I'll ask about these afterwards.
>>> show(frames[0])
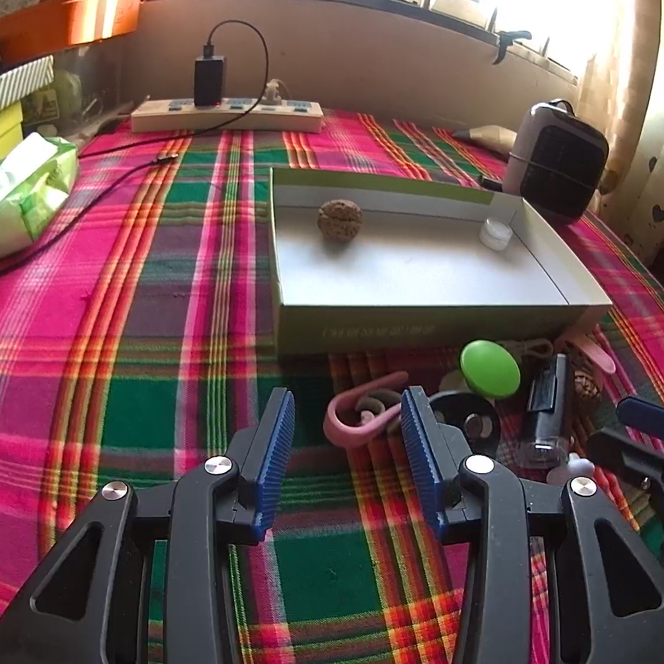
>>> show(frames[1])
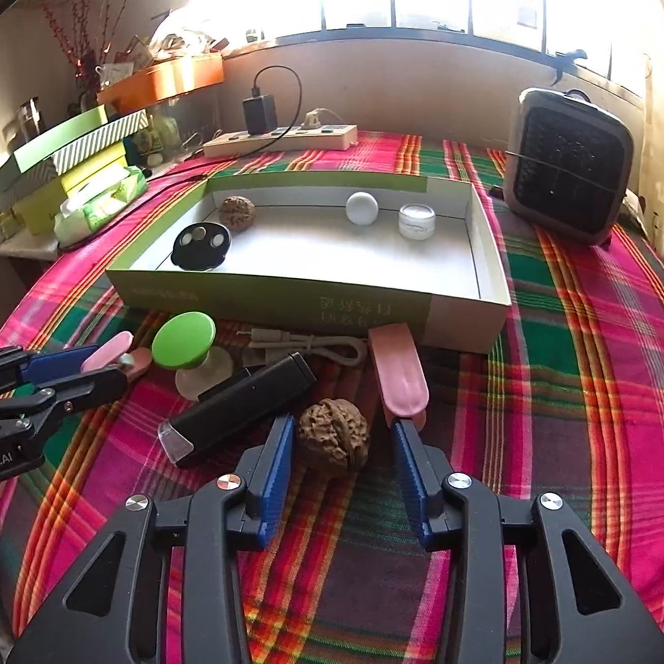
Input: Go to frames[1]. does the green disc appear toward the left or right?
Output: Left
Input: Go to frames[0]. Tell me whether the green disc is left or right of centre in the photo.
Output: Right
